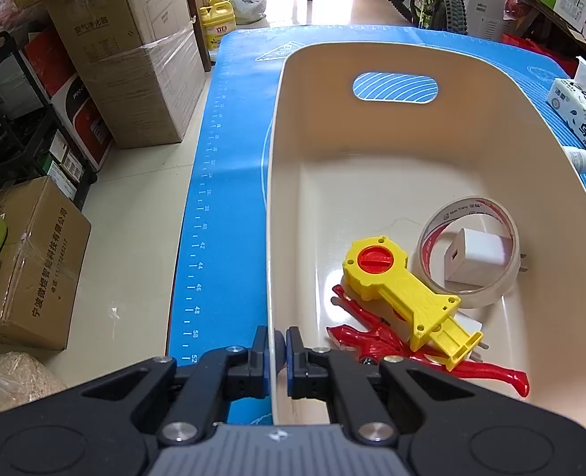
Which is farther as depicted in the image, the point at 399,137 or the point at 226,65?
the point at 226,65

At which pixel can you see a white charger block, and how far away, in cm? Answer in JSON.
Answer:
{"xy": [481, 260], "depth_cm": 21.9}

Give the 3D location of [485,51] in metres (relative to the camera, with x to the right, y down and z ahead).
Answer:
(0.359, -0.351, 0.475)

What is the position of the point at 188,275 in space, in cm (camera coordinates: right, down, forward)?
(-8.9, 3.1, 27.4)

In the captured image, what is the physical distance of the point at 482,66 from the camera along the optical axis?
23.9cm

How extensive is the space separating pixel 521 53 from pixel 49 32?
1.168 metres

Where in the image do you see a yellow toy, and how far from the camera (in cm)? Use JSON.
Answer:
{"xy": [404, 293], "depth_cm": 21.5}

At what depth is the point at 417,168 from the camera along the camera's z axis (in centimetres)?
32.1

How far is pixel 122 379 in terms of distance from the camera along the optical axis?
0.230ft

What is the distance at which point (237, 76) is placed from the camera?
1.404 feet

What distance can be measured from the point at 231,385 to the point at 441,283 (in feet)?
0.705

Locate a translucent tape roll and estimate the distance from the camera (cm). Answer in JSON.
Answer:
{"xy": [436, 231], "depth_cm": 25.9}

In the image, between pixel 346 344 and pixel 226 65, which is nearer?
pixel 346 344

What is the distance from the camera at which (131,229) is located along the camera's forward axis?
87.1cm

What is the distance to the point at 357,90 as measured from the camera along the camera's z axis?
0.397m

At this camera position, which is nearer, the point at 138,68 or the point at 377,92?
the point at 377,92

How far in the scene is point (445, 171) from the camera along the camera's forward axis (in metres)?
0.319

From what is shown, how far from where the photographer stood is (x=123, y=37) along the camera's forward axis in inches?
26.86

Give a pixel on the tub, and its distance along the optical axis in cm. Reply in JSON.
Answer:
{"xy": [449, 150], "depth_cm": 31.8}

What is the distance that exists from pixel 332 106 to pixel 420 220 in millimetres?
132

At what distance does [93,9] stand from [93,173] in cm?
55.2
